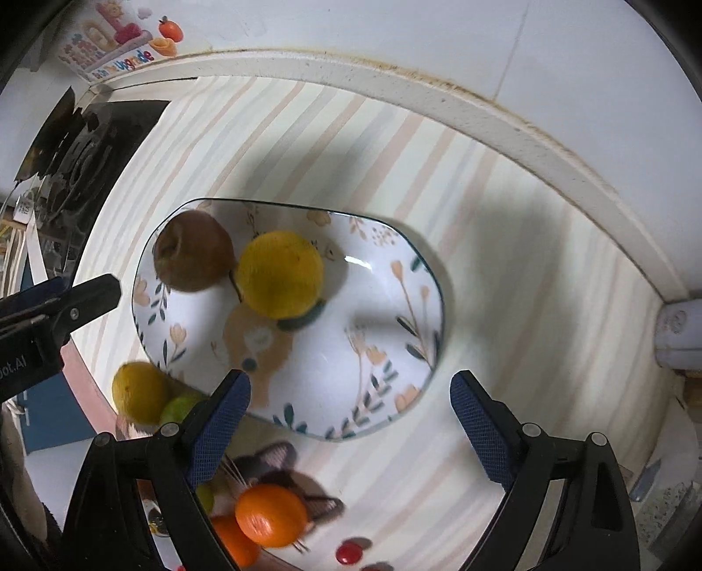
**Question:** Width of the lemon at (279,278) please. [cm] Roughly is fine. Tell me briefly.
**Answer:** Roughly 6cm.

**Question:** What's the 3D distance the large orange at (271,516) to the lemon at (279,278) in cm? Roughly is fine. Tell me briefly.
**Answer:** Straight line: 18cm.

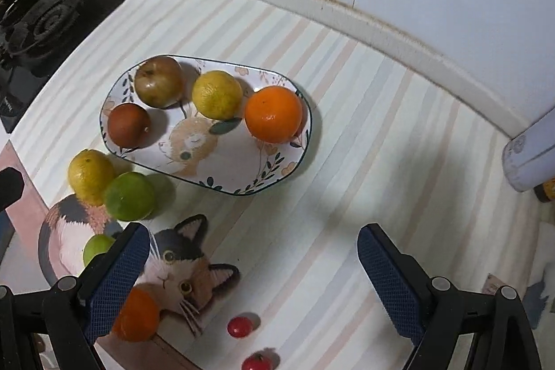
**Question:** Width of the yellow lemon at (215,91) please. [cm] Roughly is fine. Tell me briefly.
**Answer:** Roughly 6cm.

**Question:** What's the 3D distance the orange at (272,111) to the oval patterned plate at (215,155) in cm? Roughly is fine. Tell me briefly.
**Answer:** Straight line: 9cm.

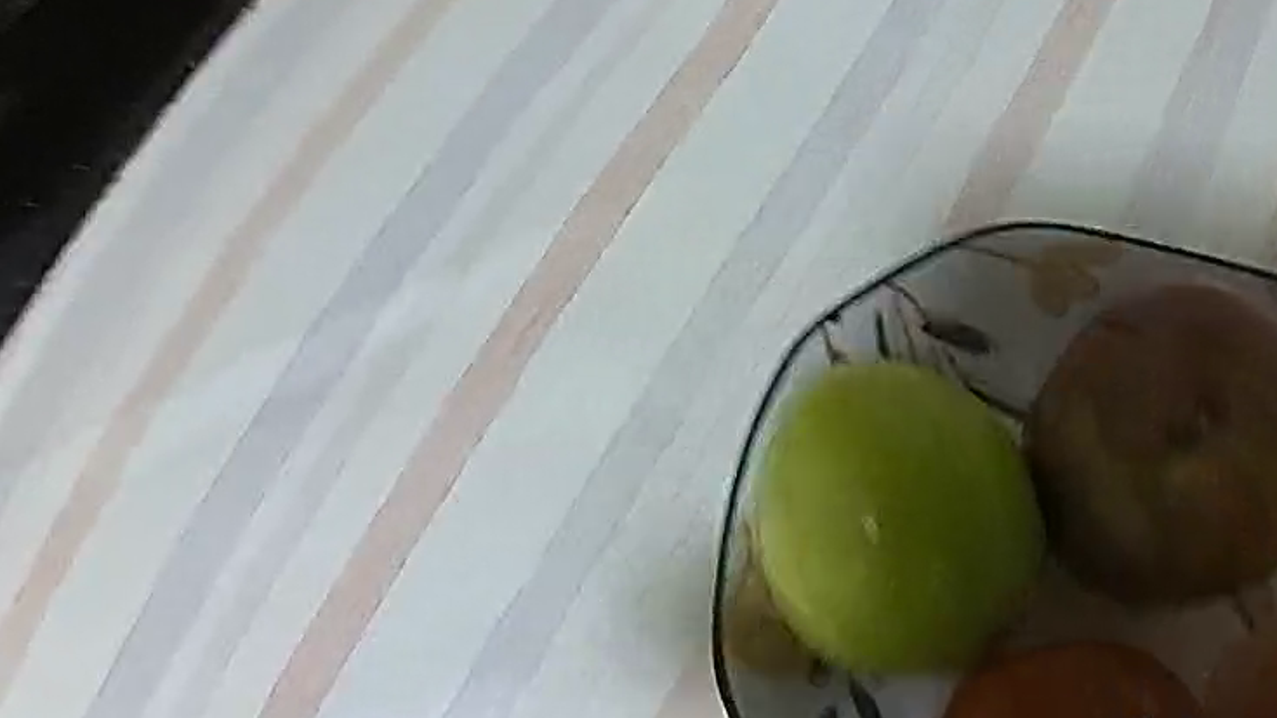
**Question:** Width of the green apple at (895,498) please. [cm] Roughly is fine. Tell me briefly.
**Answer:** Roughly 5cm.

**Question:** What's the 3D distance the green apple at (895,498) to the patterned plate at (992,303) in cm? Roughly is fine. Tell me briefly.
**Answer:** Straight line: 7cm.

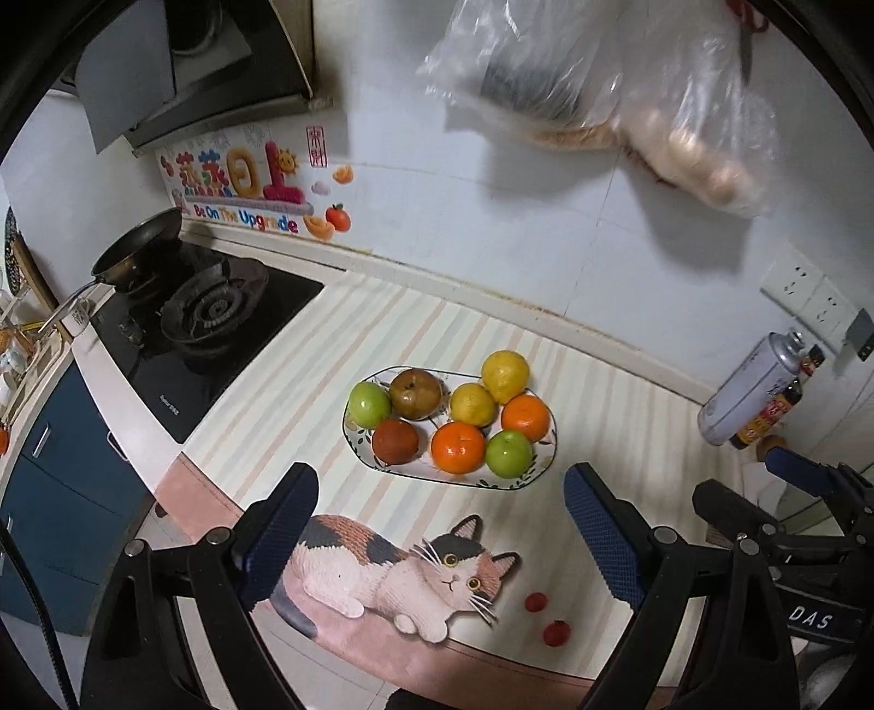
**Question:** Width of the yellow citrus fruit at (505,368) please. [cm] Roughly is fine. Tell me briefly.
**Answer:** Roughly 6cm.

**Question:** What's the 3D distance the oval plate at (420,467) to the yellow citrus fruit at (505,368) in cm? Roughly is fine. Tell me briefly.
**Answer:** Straight line: 16cm.

